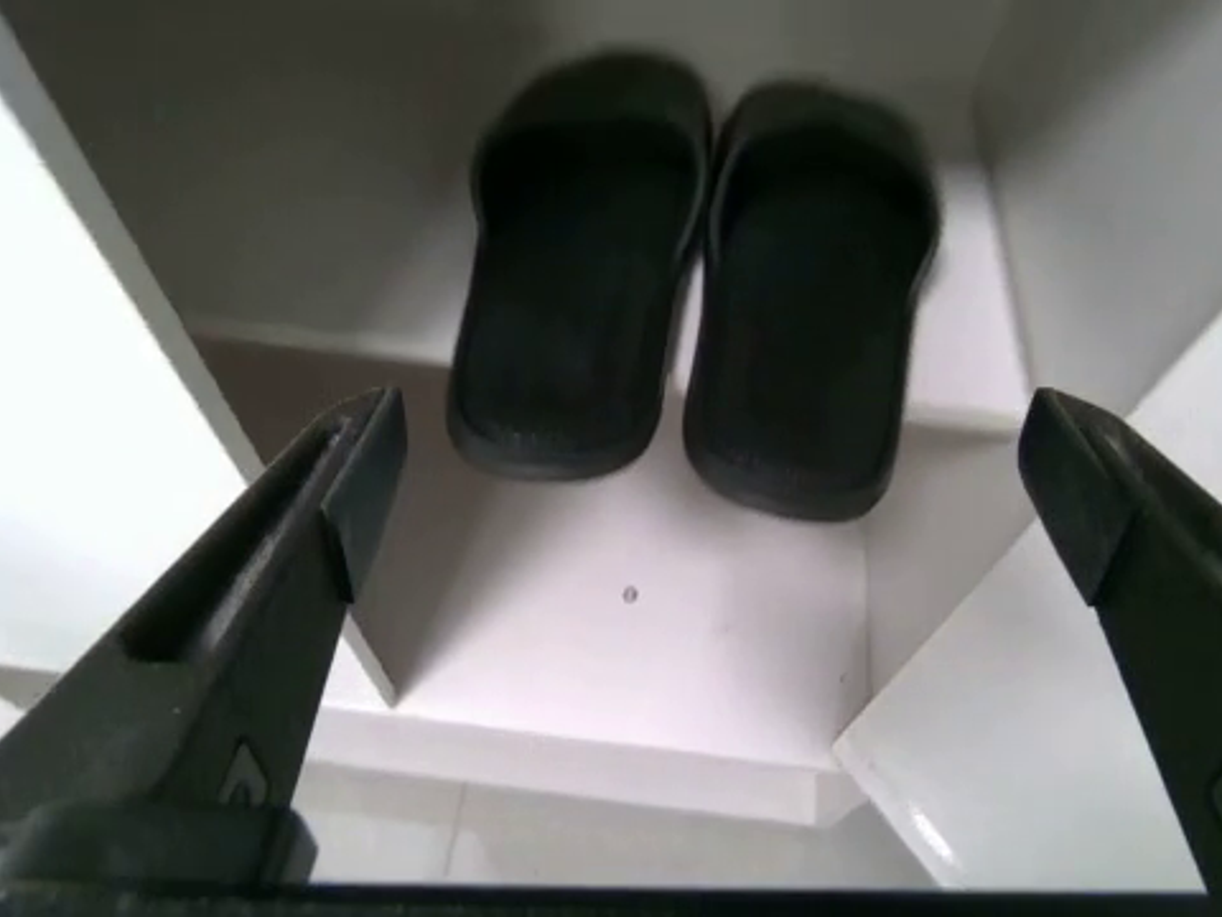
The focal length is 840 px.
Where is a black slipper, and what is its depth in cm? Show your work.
Location: (823, 220)
Edge pixels: (707, 285), (913, 320)
Apparent size = √((913 - 707)² + (320 - 285)²) = 209 px
Real size ≈ 6.9 cm
Depth = focal length · real size / apparent size = 840 · 6.9 / 209 = 27.7 cm
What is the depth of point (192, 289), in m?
0.301
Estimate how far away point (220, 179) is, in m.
0.323
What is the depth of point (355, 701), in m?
0.426
